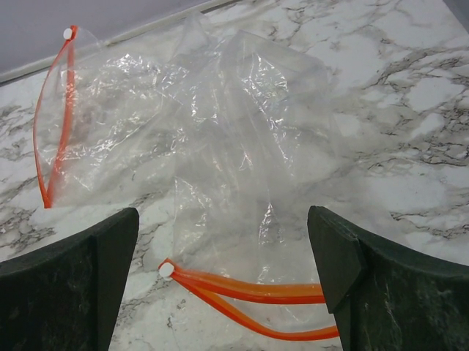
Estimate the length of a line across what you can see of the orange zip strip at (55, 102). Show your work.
Real size ≈ 21.7 cm
Edges: (41, 192), (66, 40)
Size in pixels = √((66 − 41)² + (192 − 40)²) = 154 px
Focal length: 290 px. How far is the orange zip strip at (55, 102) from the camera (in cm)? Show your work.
Distance = focal length × real size ÷ size in pixels = 290 × 21.7 ÷ 154 = 40.9 cm
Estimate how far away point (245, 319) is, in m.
0.27
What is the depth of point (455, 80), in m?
0.32
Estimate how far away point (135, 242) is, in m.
0.14
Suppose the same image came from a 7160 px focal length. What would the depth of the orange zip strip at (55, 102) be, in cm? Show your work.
Distance = focal length × real size ÷ size in pixels = 7160 × 21.7 ÷ 154 = 1008.9 cm
